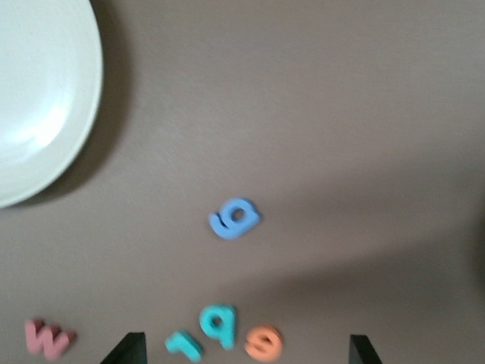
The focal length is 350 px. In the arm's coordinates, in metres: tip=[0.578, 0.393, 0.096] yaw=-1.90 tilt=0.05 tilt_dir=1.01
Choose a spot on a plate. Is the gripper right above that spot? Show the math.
Plate: at (43, 48)
Spot straight below the gripper: (265, 279)
Gap right in the image ≈ -0.153 m
Gap up in the image ≈ 0.169 m
Image right, in the arm's axes = (cos(yaw), sin(yaw)) = (cos(-1.90), sin(-1.90)) = (-0.323, -0.946)
Image up, in the arm's axes = (-sin(yaw), cos(yaw)) = (0.946, -0.323)
Move = gap right × image right + gap up × image up = -0.153 × (-0.323, -0.946) + 0.169 × (0.946, -0.323) = (0.209, 0.090) m
Goal = tip + move = (0.578, 0.393) + (0.209, 0.090) = (0.787, 0.483) m
Distance to move = √(0.209² + 0.090²) = 0.228 m
Lined up (within 0.02 m)? 0.228 ≥ 0.02, so no
